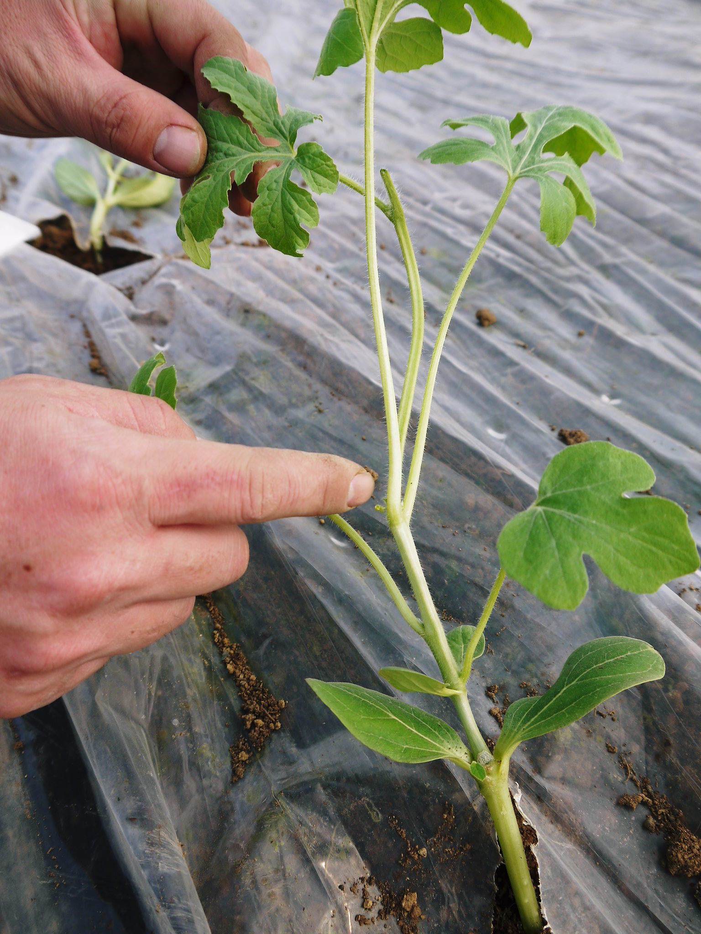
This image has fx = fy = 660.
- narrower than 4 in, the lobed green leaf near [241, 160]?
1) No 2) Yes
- 2) Yes
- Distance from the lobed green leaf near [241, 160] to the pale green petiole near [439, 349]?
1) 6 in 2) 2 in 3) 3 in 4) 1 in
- 3) 3 in
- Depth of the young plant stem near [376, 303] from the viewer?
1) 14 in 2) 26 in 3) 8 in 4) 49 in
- 3) 8 in
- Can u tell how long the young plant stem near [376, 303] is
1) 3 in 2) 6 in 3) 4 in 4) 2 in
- 2) 6 in
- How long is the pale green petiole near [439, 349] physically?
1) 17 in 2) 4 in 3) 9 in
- 2) 4 in
